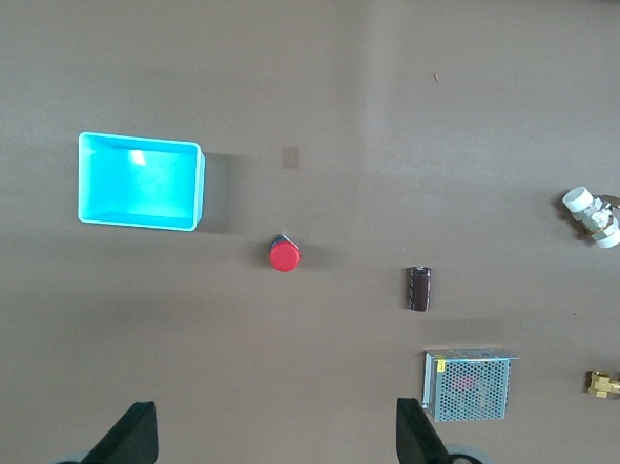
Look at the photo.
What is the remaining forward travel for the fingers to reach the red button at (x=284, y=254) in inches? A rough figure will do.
About 14 in

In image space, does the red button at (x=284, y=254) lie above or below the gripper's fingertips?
Above

